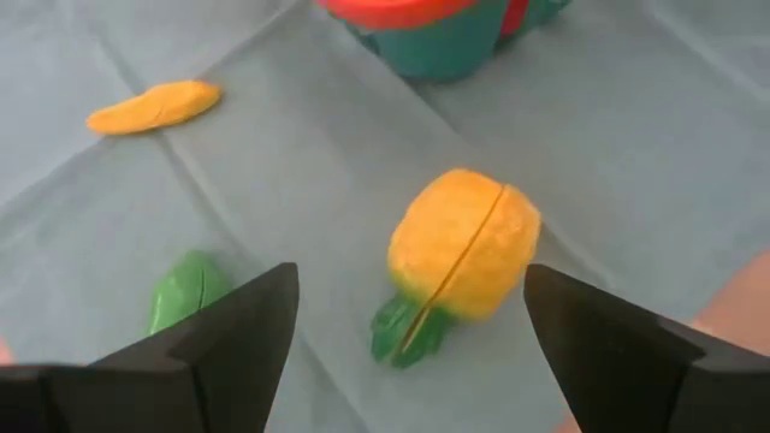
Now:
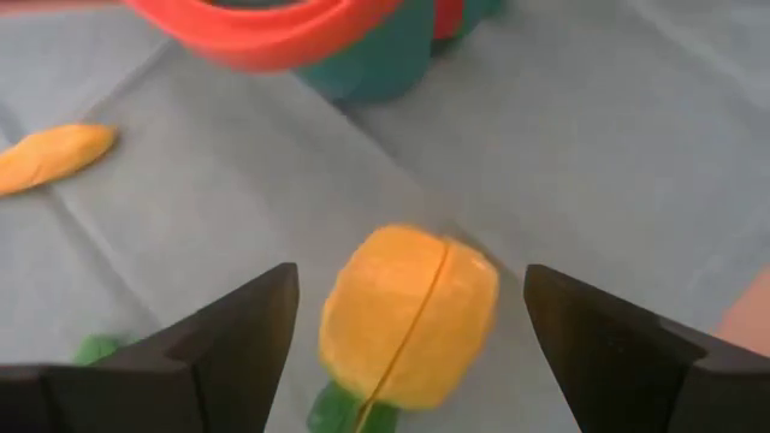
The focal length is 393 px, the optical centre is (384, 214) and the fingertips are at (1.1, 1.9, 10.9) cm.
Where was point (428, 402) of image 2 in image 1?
[477, 309]
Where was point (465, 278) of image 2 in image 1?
[515, 212]
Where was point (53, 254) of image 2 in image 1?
[160, 185]
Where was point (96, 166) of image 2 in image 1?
[202, 118]
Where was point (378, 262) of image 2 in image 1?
[445, 195]
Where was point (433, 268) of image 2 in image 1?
[490, 202]
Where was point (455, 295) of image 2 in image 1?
[506, 223]
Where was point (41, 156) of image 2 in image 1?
[162, 104]
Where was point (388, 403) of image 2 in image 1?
[443, 306]
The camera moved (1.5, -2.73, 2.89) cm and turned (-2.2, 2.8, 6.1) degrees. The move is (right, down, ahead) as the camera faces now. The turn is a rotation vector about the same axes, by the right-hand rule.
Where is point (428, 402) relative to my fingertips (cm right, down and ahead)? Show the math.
Match in image 1: (477, 309)
Lens distortion: small
With the camera's turn undone = (477, 309) rotated by (2.2, -2.8, -6.1) degrees = (465, 283)
Parallax in y = 283 - 402 = -119 px
Pixels from centre = 283 - 214 = 69 px
Depth = (focal length × move down - pixels from centre × move ahead) / parallax = (393 × (-2.73) - 69 × 2.89) / (-119) = (-1072.89 - 199.41) / (-119) = -1272.3 / (-119) = 10.7 cm
Right of the camera = (x - centre x) × depth / focal length = (428 - 384) × 10.7 / 393 = 1.2 cm
Down from the camera = (y - centre y) × depth / focal length = (402 - 214) × 10.7 / 393 = 5.1 cm
From the fingertips = (right, down, depth) - fingertips = (1.2, 5.1, 10.7) - (1.1, 1.9, 10.9) = (0.1, 3.2, -0.2) cm
Would closing now pinch that exact spot? no
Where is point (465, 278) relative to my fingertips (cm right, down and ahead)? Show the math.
Match in image 1: (515, 212)
Lens distortion: small
With the camera's turn undone = (515, 212) rotated by (2.2, -2.8, -6.1) degrees = (492, 184)
Parallax in y = 184 - 278 = -94 px
Pixels from centre = 184 - 214 = -30 px
Depth = (focal length × move down - pixels from centre × move ahead) / parallax = (393 × (-2.73) - (-30) × 2.89) / (-94) = (-1072.89 - (-86.7)) / (-94) = -986.19 / (-94) = 10.5 cm
Right of the camera = (x - centre x) × depth / focal length = (465 - 384) × 10.5 / 393 = 2.2 cm
Down from the camera = (y - centre y) × depth / focal length = (278 - 214) × 10.5 / 393 = 1.7 cm
From the fingertips = (right, down, depth) - fingertips = (2.2, 1.7, 10.5) - (1.1, 1.9, 10.9) = (1.1, -0.2, -0.4) cm
Would closing now pinch that exact spot? yes
